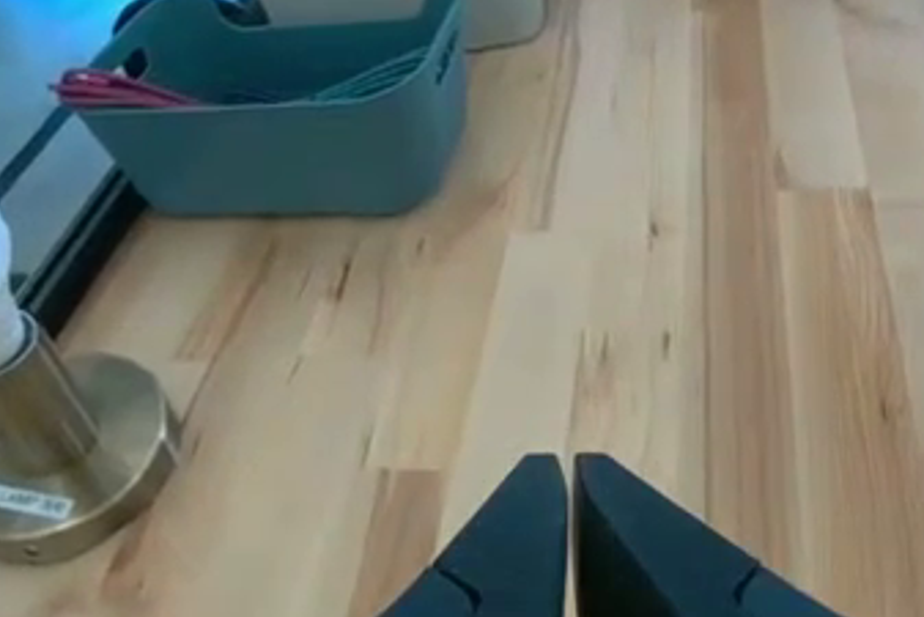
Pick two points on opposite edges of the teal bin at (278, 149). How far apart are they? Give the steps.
True span ≈ 20.0 cm
Edges: (83, 118), (463, 88)
Apparent span = √((463 - 83)² + (118 - 88)²) = 381 px
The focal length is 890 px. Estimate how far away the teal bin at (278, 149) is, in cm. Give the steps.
Distance from the camera = focal length · true span / apparent span = 890 · 20.0 / 381 = 46.7 cm
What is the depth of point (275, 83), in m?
0.572
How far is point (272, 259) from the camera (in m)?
0.481
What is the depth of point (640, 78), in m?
0.543
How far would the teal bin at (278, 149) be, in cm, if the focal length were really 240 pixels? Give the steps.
Distance from the camera = focal length · true span / apparent span = 240 · 20.0 / 381 = 12.6 cm
